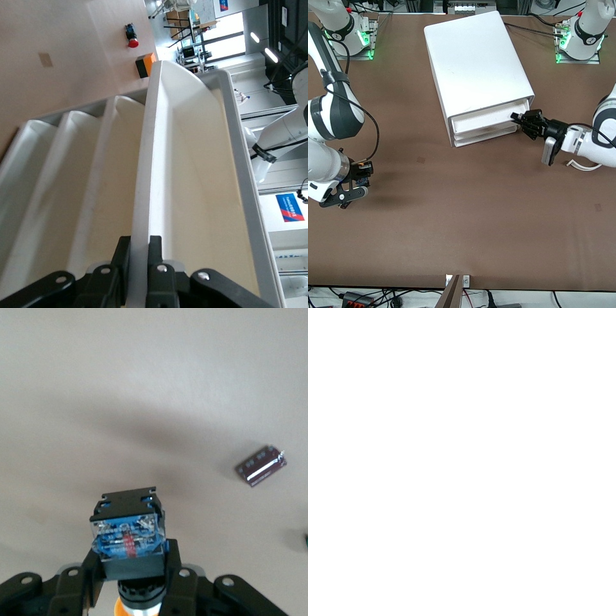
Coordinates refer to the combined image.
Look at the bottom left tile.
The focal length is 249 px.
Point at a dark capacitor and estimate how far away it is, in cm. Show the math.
Pixel: (260, 465)
Endpoints: (241, 478), (281, 451)
Size in pixels = sqrt((281 - 241)**2 + (478 - 451)**2) = 48 px
Physical size ~ 5.6 cm
Depth = focal length * physical size / size in pixels = 249 * 5.6 / 48 = 29.0 cm
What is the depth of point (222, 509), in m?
0.34
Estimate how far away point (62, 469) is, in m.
0.34
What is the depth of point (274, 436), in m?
0.31
